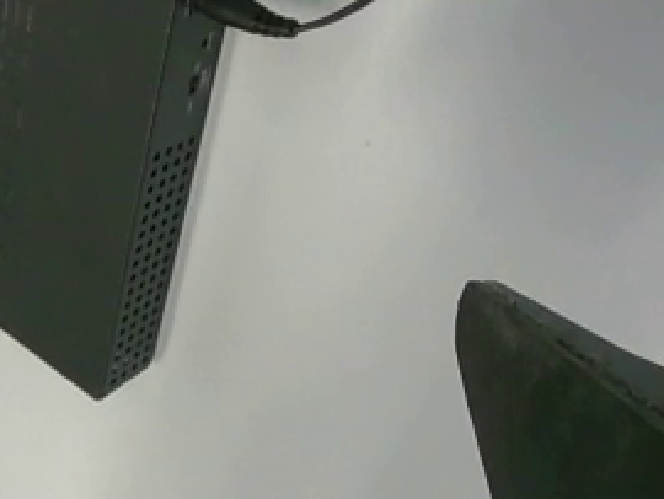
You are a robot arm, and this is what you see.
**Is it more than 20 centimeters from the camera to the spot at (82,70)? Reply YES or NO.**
YES

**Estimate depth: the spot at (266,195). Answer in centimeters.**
It's roughly 26.0 centimeters from the lens.

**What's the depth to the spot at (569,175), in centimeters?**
The spot at (569,175) sits about 21.7 centimeters away.

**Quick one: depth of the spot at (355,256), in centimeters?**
Estimated at 25.3 centimeters.

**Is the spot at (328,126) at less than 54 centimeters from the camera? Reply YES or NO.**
YES

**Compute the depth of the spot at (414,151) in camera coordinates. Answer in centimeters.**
The spot at (414,151) sits about 23.4 centimeters away.

